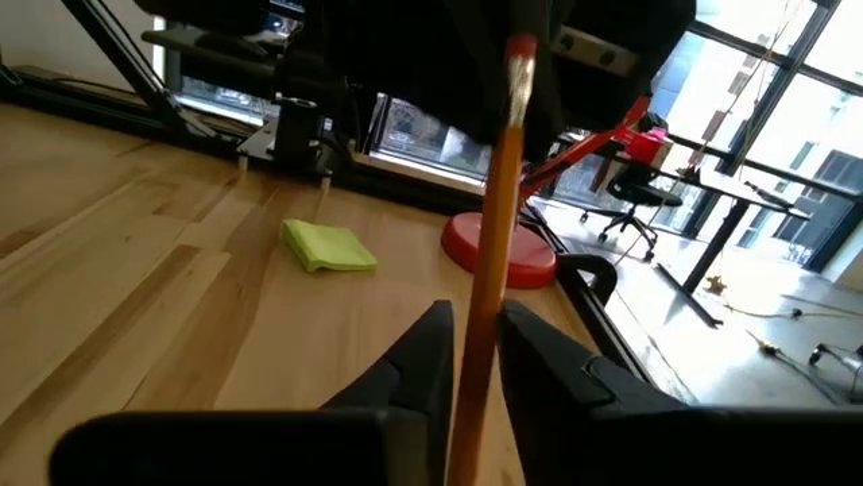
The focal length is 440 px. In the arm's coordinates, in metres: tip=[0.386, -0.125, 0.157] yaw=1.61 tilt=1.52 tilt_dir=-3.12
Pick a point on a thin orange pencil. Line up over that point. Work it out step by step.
Thin orange pencil: pixel (488, 276)
Where the gripper would land: (483, 318)
Error right in the image ≈ -0.004 m
Error up in the image ≈ -0.002 m
Image right, in the arm's axes = (cos(yaw), sin(yaw)) = (cos(1.61), sin(1.61)) = (-0.039, 0.999)
Image up, in the arm's axes = (-sin(yaw), cos(yaw)) = (-0.999, -0.039)
Move = error right * image right + error up * image up = -0.004 * (-0.039, 0.999) + (-0.002) * (-0.999, -0.039) = (0.002, -0.004) m
Target = tip + move = (0.386, -0.125) + (0.002, -0.004) = (0.388, -0.129) m
Distance to move = sqrt(0.002^2 + (-0.004)^2) = 0.004 m
Lined up already (within 0.02 m)? 0.004 < 0.02, so yes
